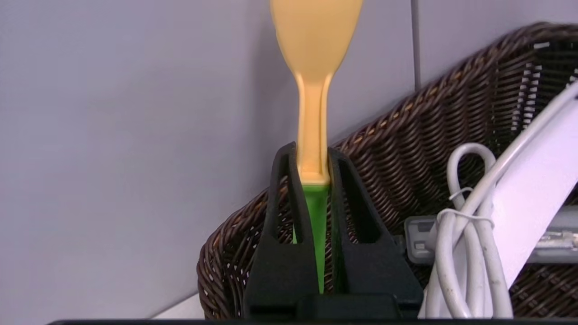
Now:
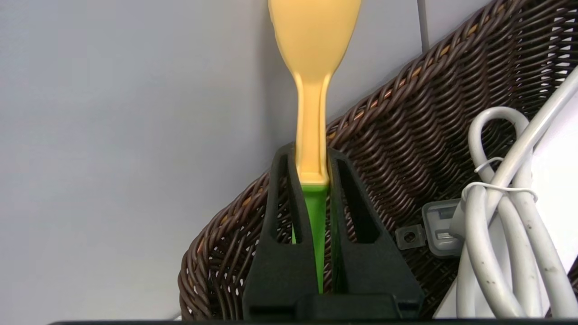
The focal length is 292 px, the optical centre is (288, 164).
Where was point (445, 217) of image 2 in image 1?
[423, 230]
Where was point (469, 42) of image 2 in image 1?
[454, 86]
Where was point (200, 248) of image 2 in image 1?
[216, 243]
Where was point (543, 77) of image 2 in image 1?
[513, 117]
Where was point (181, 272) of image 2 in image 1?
[199, 261]
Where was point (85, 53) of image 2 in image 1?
[144, 80]
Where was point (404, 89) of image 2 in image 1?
[397, 122]
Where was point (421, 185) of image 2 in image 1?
[405, 201]
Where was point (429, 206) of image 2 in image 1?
[410, 220]
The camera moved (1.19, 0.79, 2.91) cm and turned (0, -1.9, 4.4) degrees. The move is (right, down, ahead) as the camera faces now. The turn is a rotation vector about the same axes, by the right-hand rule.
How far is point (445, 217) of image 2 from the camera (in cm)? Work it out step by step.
Match in image 1: (423, 230)
Lens distortion: small
With the camera's turn undone = (423, 230) rotated by (0, 1.9, -4.4) degrees = (440, 220)
Parallax in x = 440 - 445 = -5 px, too small to triangulate
Depth by eye ≈ 18.3 cm
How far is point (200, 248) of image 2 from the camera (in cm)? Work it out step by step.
Match in image 1: (216, 243)
Lens distortion: small
With the camera's turn undone = (216, 243) rotated by (0, 1.9, -4.4) degrees = (232, 247)
Parallax in x = 232 - 200 = 32 px
Pixels from centre = 232 - 288 = -56 px
Depth = (focal length · move right - pixels from centre · move ahead) / parallax = (292 · 1.19 - (-56) · 2.91) / 32 = (347.48 - (-162.96)) / 32 = 510.44 / 32 = 16.0 cm
